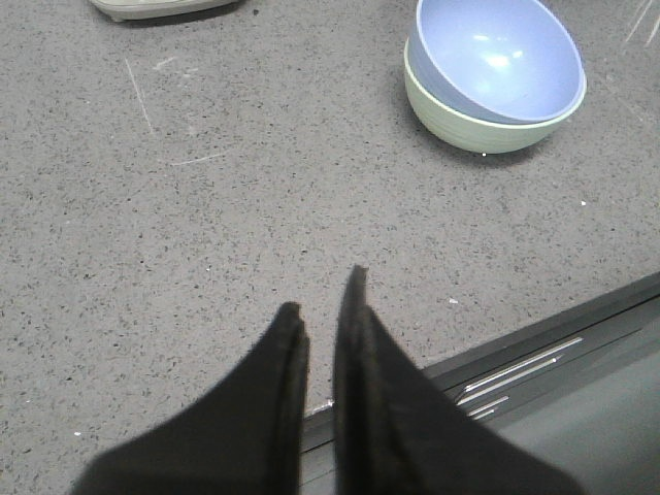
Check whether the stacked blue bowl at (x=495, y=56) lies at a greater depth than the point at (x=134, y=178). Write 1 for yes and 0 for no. 1
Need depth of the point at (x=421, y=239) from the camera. about 34.5 cm
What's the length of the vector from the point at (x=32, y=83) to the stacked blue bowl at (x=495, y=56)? about 37.6 cm
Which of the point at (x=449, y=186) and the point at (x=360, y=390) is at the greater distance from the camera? the point at (x=449, y=186)
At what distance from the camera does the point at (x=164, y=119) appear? about 39.0 cm
